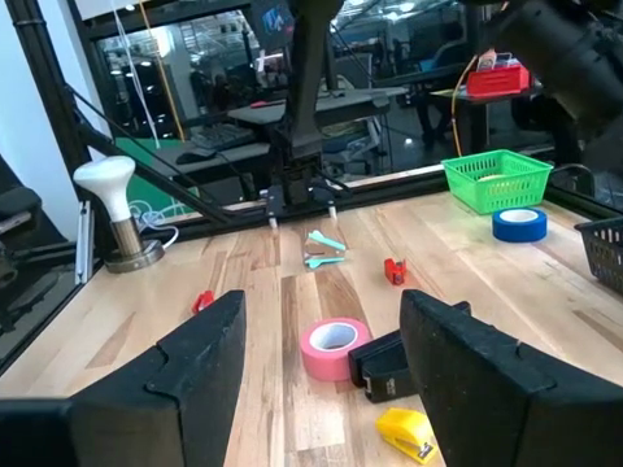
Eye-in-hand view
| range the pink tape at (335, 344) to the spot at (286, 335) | 81 millimeters |
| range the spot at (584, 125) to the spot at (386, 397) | 280 millimeters |
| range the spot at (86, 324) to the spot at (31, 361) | 73 millimeters |
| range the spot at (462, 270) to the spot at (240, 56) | 2574 millimeters |
